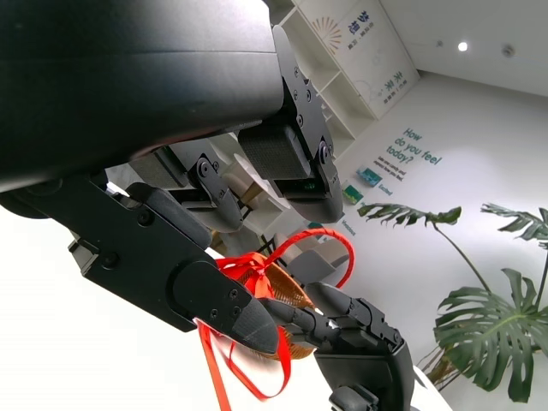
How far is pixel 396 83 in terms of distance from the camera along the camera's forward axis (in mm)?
3994

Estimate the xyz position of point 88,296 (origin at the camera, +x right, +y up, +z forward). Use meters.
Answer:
(-0.203, -0.098, 0.360)

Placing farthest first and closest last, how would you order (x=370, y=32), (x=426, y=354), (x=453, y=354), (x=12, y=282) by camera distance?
(x=370, y=32) > (x=426, y=354) > (x=453, y=354) > (x=12, y=282)

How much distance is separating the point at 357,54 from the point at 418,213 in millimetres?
2423

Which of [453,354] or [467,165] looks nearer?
[453,354]

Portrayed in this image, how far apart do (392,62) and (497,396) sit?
3353mm

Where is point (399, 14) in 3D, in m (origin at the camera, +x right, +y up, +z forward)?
(1.235, 1.960, 3.442)

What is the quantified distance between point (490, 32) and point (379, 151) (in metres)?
1.48

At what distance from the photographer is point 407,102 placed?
155.80 inches

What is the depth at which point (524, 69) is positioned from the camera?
2.76 meters

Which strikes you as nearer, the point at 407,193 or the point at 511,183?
the point at 511,183

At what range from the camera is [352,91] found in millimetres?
3937

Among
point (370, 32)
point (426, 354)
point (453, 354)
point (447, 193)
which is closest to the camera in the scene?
point (453, 354)

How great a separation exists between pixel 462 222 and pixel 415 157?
91.3 centimetres

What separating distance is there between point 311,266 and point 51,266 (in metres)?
2.66

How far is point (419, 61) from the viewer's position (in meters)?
3.83

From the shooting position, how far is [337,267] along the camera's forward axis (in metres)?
3.32

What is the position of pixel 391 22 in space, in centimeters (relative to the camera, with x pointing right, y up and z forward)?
(123.0, 199.1, 366.3)

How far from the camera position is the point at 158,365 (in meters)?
0.36

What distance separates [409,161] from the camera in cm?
349.8

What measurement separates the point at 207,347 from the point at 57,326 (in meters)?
0.19

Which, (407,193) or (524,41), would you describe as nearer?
(524,41)

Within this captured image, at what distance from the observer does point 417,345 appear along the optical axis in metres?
2.56
